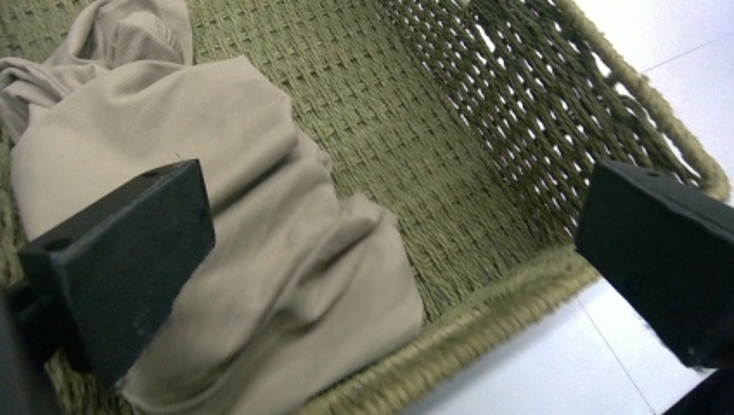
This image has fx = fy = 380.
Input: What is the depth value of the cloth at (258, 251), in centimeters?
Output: 14.7 centimeters
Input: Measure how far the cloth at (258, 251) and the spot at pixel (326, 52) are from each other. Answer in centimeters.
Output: 18.6 centimeters
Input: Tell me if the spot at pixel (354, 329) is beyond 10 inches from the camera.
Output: no
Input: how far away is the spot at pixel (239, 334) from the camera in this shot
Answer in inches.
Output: 5.3 inches
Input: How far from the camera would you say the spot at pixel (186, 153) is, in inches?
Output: 6.9 inches
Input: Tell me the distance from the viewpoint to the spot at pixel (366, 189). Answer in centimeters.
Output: 24.2 centimeters
